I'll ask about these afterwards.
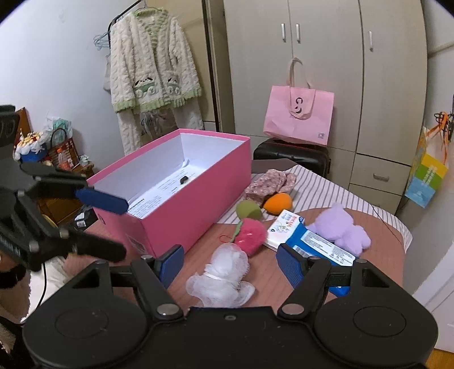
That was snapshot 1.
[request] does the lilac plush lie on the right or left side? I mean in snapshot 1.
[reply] Right.
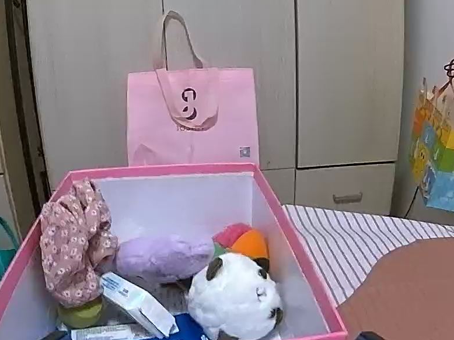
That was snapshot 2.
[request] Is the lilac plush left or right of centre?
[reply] Left.
